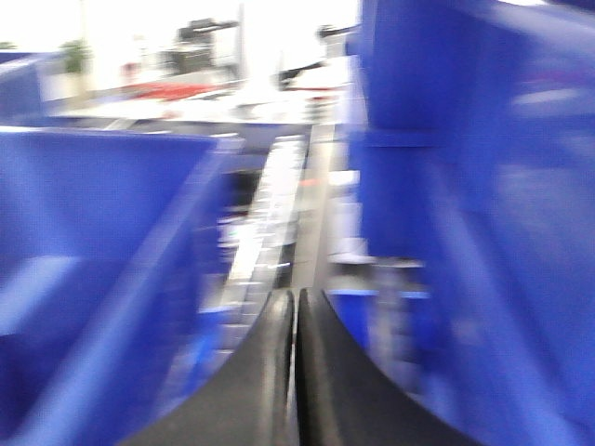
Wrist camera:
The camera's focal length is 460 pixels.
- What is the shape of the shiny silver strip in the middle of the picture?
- long and straight
- Estimate depth: the spot at pixel (x=485, y=234). Answer in centimetres. No need to be exact. Spell it out.
- thirty-three centimetres
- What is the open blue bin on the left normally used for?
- holding or storing items
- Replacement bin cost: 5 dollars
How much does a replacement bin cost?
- 5 dollars
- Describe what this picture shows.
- A blurry view past a dark gripper shows blue plastic bins on either side of a silver strip, with a bright background behind them.
